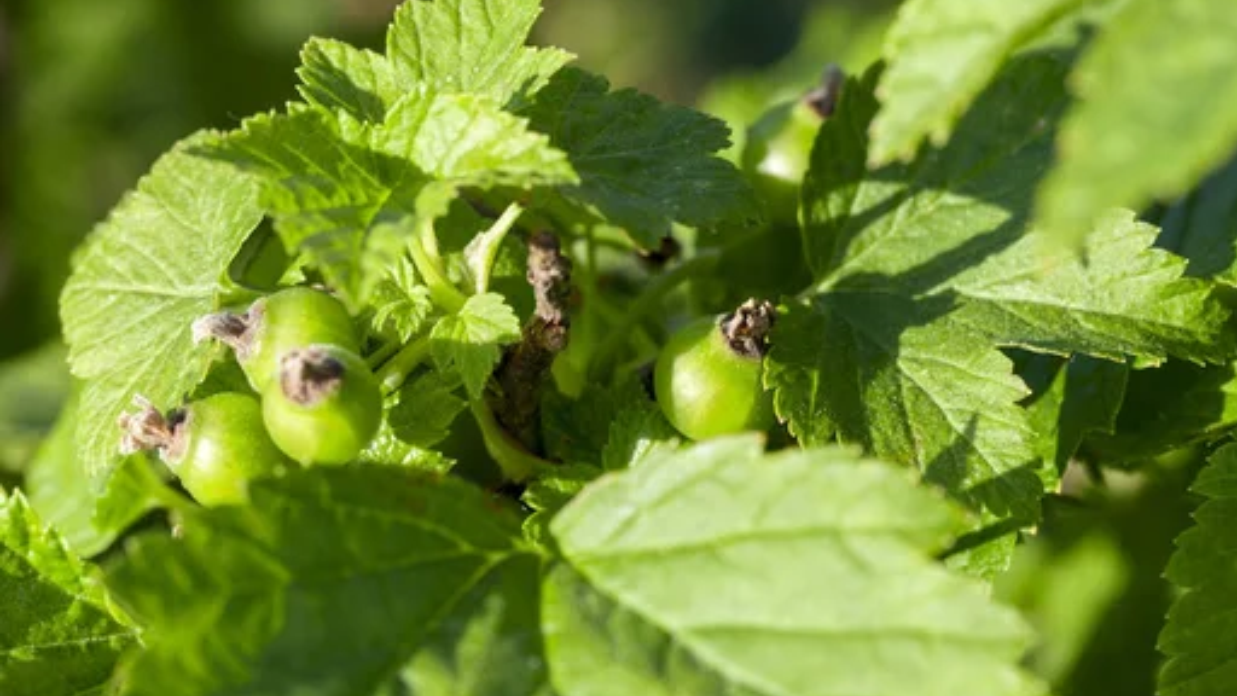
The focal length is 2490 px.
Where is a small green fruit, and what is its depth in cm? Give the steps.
Pixel: (208, 445)
Edge pixels: (124, 424), (286, 462)
Size in pixels = √((286 - 124)² + (462 - 424)²) = 166 px
Actual size ≈ 1.4 cm
Distance = focal length × actual size / size in pixels = 2490 × 1.4 / 166 = 21.0 cm
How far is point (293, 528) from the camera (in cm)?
18.3
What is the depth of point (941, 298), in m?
0.21
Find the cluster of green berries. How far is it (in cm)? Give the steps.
Pixel: (286, 409)
Edge pixels: (167, 465), (358, 341)
Size in pixels = √((358 - 167)² + (465 - 341)²) = 228 px
Actual size ≈ 1.8 cm
Distance = focal length × actual size / size in pixels = 2490 × 1.8 / 228 = 19.7 cm
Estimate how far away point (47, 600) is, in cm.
20.8
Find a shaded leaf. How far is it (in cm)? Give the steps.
Pixel: (151, 291)
Edge pixels: (85, 470), (216, 136)
Size in pixels = √((216 - 85)² + (470 - 136)²) = 359 px
Actual size ≈ 3.1 cm
Distance = focal length × actual size / size in pixels = 2490 × 3.1 / 359 = 21.5 cm
